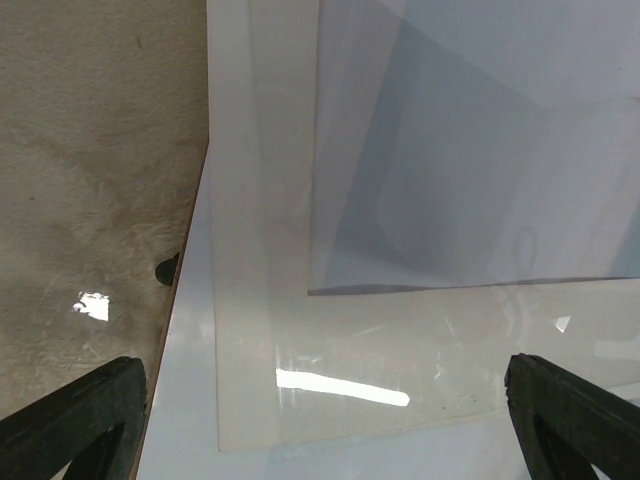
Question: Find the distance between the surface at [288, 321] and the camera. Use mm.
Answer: 116 millimeters

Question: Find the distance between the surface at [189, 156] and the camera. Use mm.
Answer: 99 millimeters

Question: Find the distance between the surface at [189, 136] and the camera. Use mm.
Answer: 97 millimeters

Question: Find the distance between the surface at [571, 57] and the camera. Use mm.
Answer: 111 millimeters

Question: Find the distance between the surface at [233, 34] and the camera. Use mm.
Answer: 93 millimeters

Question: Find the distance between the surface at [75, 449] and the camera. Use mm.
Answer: 71 millimeters

